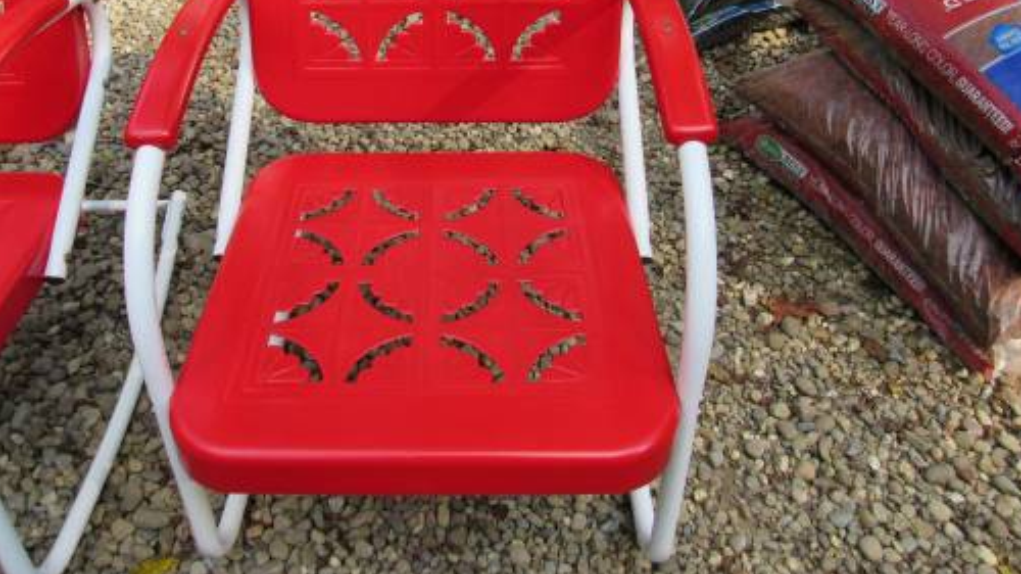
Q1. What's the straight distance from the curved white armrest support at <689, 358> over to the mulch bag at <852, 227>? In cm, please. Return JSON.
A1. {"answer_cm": 81.6}

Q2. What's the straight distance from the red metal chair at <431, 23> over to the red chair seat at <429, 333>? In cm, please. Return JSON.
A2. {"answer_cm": 41.0}

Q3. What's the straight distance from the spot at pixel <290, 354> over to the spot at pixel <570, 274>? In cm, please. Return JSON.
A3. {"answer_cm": 31.6}

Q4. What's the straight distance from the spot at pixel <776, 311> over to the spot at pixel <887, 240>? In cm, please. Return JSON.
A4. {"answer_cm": 19.0}

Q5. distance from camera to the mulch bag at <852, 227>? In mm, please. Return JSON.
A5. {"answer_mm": 2090}

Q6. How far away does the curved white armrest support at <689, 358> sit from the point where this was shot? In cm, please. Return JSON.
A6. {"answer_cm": 136.6}

